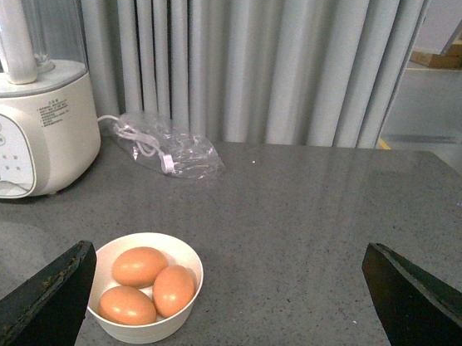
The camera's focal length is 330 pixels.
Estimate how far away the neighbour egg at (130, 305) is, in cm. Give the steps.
Real size ≈ 5.0 cm
Edge pixels: (99, 305), (153, 305)
Apparent size = 153 − 99 = 54 px
Distance = focal length × real size ÷ apparent size = 330 × 5.0 ÷ 54 = 30.6 cm
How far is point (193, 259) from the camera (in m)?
0.35
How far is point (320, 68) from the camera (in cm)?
64.9
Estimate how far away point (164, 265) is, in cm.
35.6
